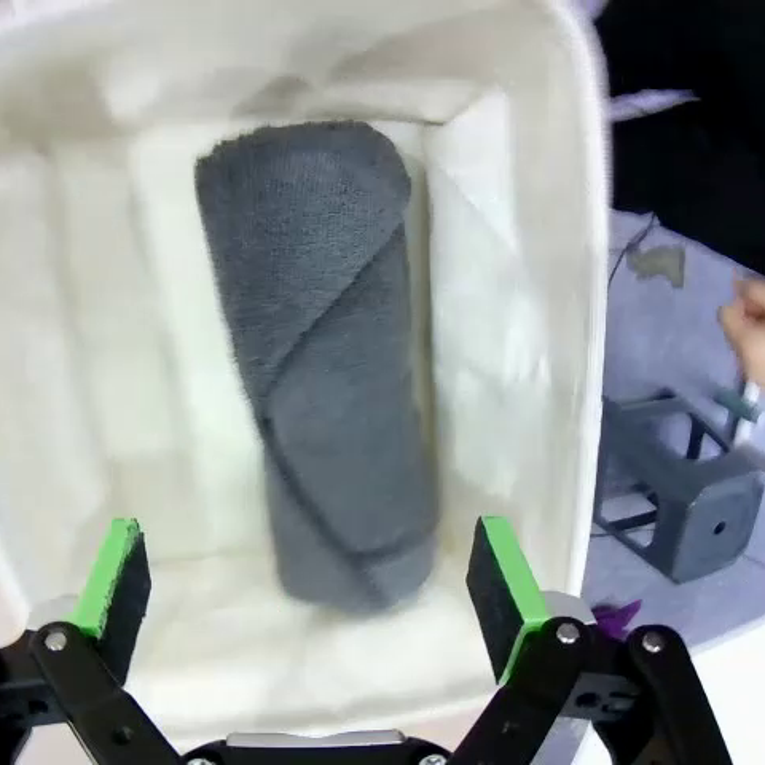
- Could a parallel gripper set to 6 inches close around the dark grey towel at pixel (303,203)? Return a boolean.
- true
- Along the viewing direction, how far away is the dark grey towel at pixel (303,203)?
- 7.5 inches
